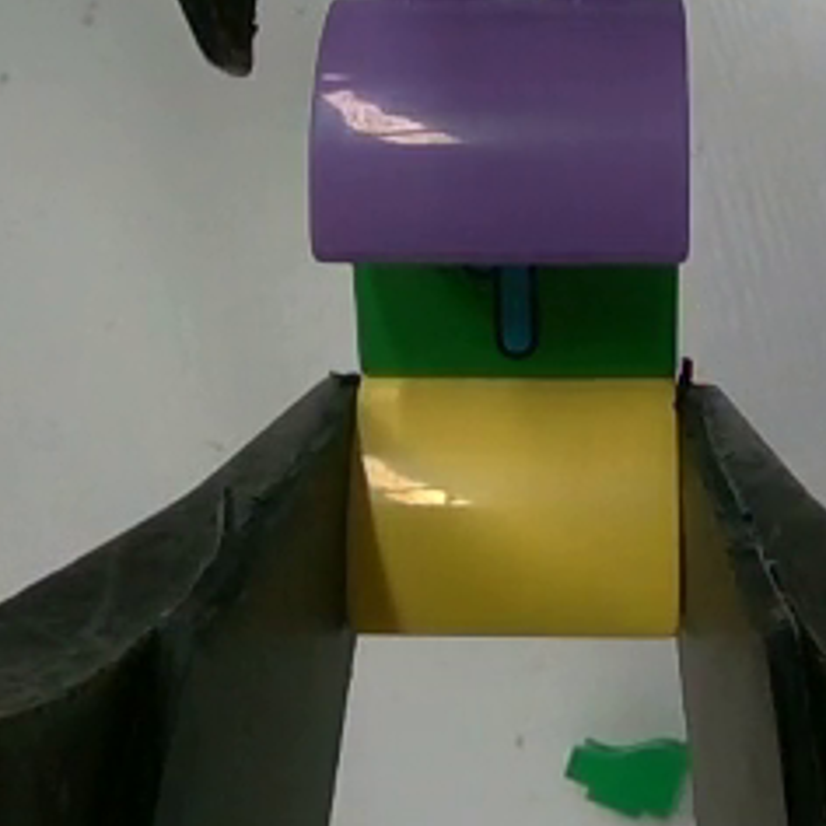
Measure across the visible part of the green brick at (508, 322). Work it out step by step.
Actual size: about 3.0 cm
Edges: (358, 322), (673, 322)
Size in pixels = 673 - 358 = 315 px
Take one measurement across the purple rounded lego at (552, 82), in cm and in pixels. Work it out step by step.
Actual size: about 3.0 cm
Edges: (316, 82), (687, 82)
Size in pixels = 687 - 316 = 371 px
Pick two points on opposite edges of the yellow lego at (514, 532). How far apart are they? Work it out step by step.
Actual size: about 2.4 cm
Edges: (514, 379), (514, 635)
Size in pixels = 635 - 379 = 256 px
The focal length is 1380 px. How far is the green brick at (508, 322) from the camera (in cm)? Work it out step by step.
Distance from the camera = focal length * actual size / size in pixels = 1380 * 3.0 / 315 = 13.1 cm
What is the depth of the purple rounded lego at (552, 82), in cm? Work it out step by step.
Distance from the camera = focal length * actual size / size in pixels = 1380 * 3.0 / 371 = 11.2 cm
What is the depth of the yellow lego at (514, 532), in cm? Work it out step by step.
Distance from the camera = focal length * actual size / size in pixels = 1380 * 2.4 / 256 = 12.9 cm
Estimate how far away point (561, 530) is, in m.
0.128
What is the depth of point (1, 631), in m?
0.083
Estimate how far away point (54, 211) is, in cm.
48.4
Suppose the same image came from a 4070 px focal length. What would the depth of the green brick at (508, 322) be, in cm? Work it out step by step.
Distance from the camera = focal length * actual size / size in pixels = 4070 * 3.0 / 315 = 38.8 cm
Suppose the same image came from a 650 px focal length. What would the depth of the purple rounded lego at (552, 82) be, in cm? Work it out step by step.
Distance from the camera = focal length * actual size / size in pixels = 650 * 3.0 / 371 = 5.3 cm
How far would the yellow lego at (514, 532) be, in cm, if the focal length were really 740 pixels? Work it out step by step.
Distance from the camera = focal length * actual size / size in pixels = 740 * 2.4 / 256 = 6.9 cm
